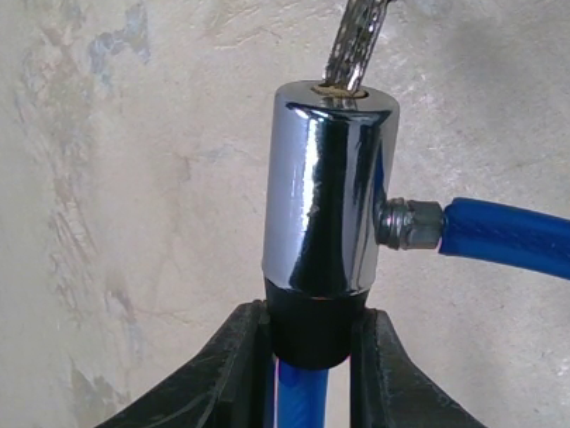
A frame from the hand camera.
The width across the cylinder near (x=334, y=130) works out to 22 mm.
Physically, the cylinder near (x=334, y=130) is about 57 mm in length.
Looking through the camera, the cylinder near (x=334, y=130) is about 110 mm away.
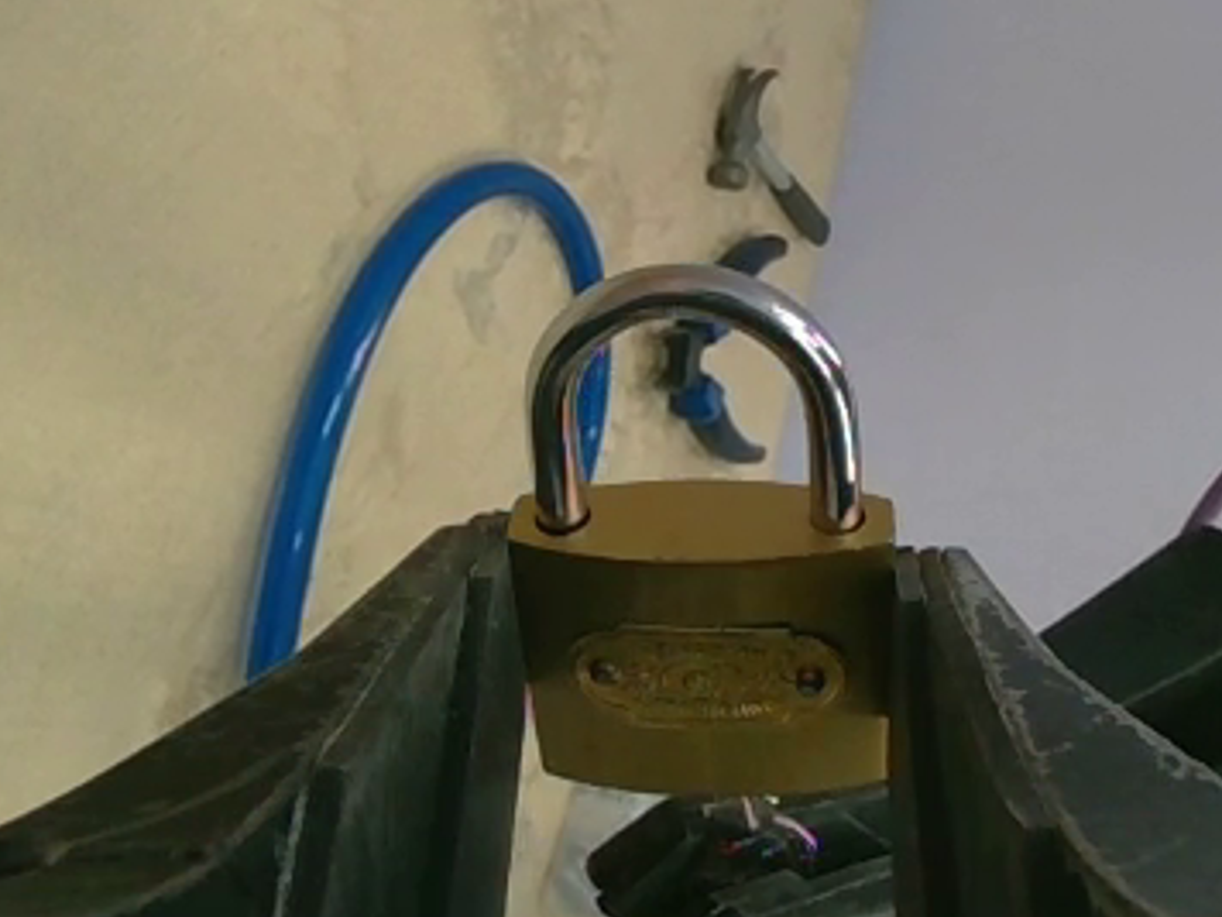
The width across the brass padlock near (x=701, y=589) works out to 35 mm.
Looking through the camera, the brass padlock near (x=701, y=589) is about 131 mm away.
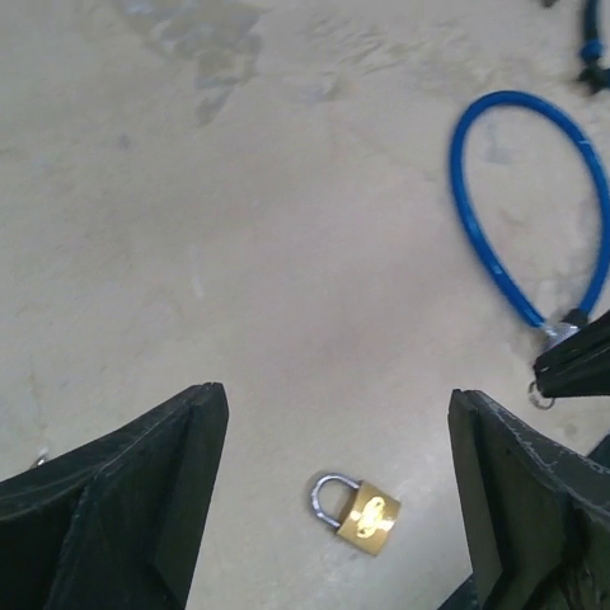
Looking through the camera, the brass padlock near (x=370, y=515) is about 345 mm away.
